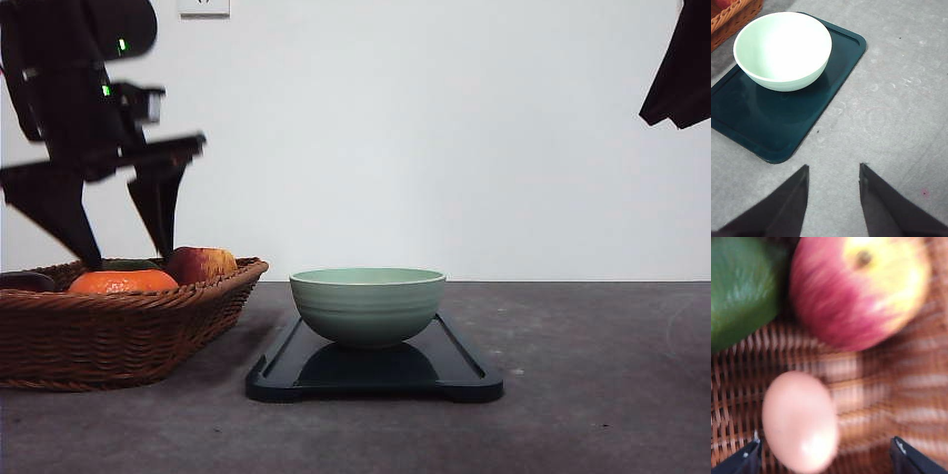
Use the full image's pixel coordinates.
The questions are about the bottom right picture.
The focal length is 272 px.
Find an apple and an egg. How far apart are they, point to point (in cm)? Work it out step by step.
Apple: pixel (860, 288), depth: about 12.1 cm
Egg: pixel (799, 422), depth: about 14.6 cm
Gap across the image: about 7.0 cm
Depth gap = 14.6 - 12.1 = 2.5 cm
Straight-line distance = sqrt(gap across the image^2 + depth gap^2) = sqrt(7.0^2 + 2.5^2) = 7.4 cm
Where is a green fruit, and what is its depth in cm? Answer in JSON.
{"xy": [711, 294], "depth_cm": 12.7}
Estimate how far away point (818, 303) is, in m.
0.128
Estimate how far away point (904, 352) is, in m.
0.180
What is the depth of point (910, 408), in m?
0.180
